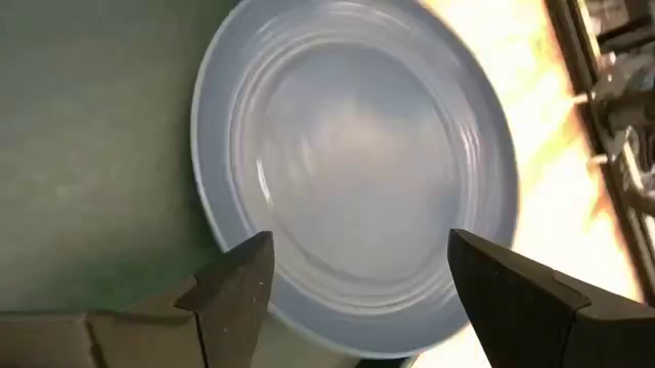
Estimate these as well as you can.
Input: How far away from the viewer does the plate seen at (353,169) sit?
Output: roughly 24.8 cm
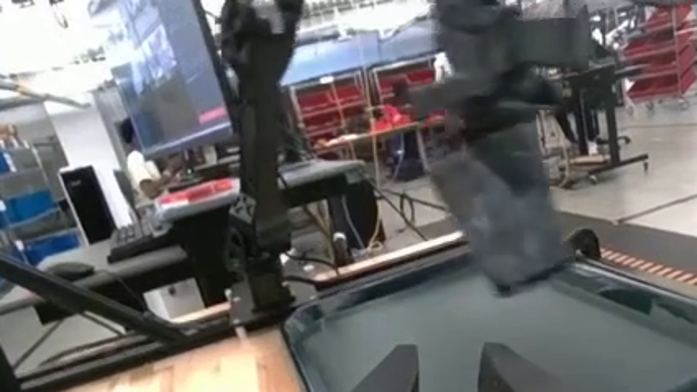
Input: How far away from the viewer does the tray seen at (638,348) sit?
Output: roughly 48.2 cm
